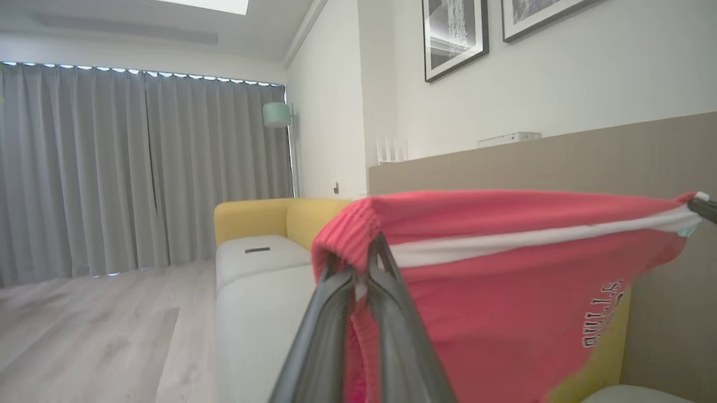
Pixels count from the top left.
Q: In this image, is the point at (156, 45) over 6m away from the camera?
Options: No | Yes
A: No
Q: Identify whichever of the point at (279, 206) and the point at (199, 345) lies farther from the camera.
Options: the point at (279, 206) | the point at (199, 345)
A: the point at (279, 206)
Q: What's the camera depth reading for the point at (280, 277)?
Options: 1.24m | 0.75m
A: 1.24m
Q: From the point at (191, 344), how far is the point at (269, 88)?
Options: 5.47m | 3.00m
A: 3.00m
